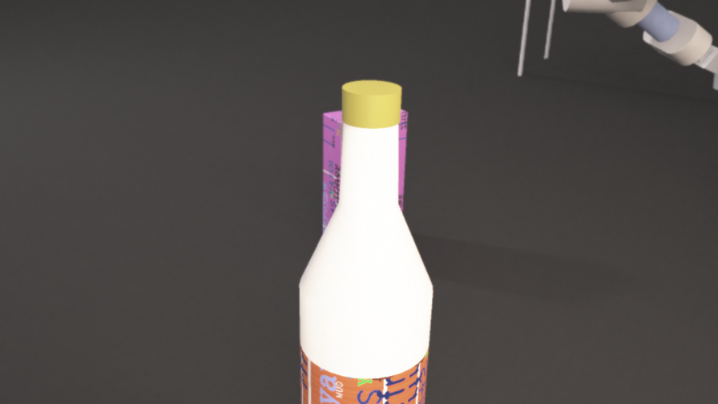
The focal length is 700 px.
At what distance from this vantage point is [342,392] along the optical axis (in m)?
0.384

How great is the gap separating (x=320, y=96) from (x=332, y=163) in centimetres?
70.9

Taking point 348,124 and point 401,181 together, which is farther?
point 401,181

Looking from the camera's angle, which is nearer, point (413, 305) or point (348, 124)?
point (348, 124)

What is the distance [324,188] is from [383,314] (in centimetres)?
46.1

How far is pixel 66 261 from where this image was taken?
0.795 metres

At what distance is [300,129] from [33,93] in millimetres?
606

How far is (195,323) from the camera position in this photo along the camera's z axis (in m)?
0.687

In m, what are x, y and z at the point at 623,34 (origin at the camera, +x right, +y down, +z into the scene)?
(0.854, -0.539, 2.244)

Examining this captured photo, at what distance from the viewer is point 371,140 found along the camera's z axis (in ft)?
1.142

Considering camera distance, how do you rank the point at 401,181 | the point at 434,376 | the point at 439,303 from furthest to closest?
the point at 401,181, the point at 439,303, the point at 434,376

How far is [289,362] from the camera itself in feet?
2.076

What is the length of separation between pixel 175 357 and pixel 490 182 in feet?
1.888

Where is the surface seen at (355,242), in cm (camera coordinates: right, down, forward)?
(-0.2, 2.1, 36.4)

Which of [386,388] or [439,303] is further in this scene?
[439,303]

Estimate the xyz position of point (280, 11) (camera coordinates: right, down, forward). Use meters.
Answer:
(-0.284, -0.692, 2.530)

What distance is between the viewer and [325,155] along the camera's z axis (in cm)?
79.8

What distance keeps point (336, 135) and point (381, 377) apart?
42.4 cm

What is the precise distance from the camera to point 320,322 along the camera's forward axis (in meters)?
0.374

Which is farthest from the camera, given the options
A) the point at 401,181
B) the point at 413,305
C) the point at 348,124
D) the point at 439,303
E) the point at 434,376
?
the point at 401,181

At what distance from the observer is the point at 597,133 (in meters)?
1.281

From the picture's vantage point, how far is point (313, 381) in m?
0.394

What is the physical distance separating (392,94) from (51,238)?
646 mm
